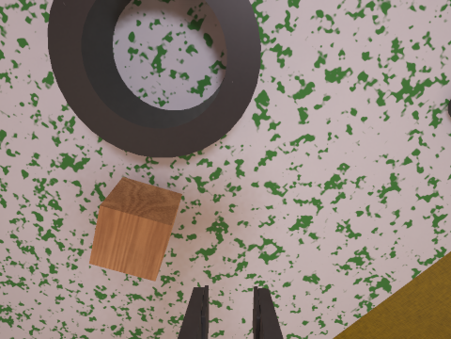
Determine the left-right offset of the spot at column 101, row 230 from the fingertips. Answer in millimeters. Roughly is fine. Reply in plain English.
Centering the tool tip on the spot at column 101, row 230 calls for a sideways translation of 84 millimeters to the left.
Determine the left-right offset of the cube at column 134, row 228 from the fingertips. Answer in millimeters. Roughly is fine. Reply in plain English.
Centering the tool tip on the cube at column 134, row 228 calls for a sideways translation of 62 millimeters to the left.
Determine the left-right offset of the roll of tape at column 118, row 104 from the fingertips. Answer in millimeters. Roughly is fine. Reply in plain English.
Centering the tool tip on the roll of tape at column 118, row 104 calls for a sideways translation of 67 millimeters to the left.
Determine the left-right offset of the spot at column 127, row 35 from the fingertips. Answer in millimeters. Roughly is fine. Reply in plain English.
Centering the tool tip on the spot at column 127, row 35 calls for a sideways translation of 68 millimeters to the left.
gripper pushed 200 millimeters where it points... still short of the roll of tape at column 118, row 104? Write 1 for yes and 0 for no.
0
Determine the vertical component, in the gripper camera image, of the roll of tape at column 118, row 104's offset from the gripper's pointing line. Answer in millimeters. Roughly is fine. Reply in plain English.
In the end effector's frame, the roll of tape at column 118, row 104's up/down displacement from the approach line is 50 millimeters up.
